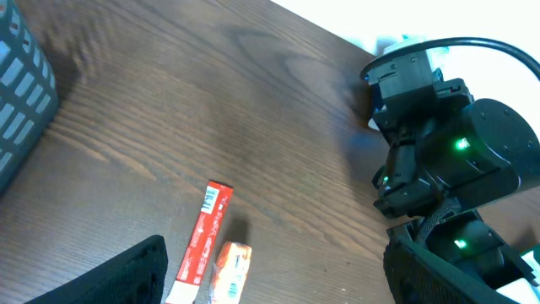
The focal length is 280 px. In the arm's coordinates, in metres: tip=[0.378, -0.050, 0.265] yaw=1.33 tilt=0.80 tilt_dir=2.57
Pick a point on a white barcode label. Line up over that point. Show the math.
White barcode label: pixel (211, 198)
Going straight down, the gripper lands at: (202, 237)
Error right in the image: about 0.008 m
Error up in the image: about 0.048 m
Image right, in the arm's axes = (cos(yaw), sin(yaw)) = (cos(1.33), sin(1.33)) = (0.238, 0.971)
Image up, in the arm's axes = (-sin(yaw), cos(yaw)) = (-0.971, 0.238)
Move = error right * image right + error up * image up = 0.008 * (0.238, 0.971) + 0.048 * (-0.971, 0.238) = (-0.045, 0.019) m
Target = tip + move = (0.378, -0.050) + (-0.045, 0.019) = (0.333, -0.031) m
Distance to move = sqrt((-0.045)^2 + 0.019^2) = 0.049 m
Lined up before the move (within 0.02 m)? 0.049 >= 0.02, so no
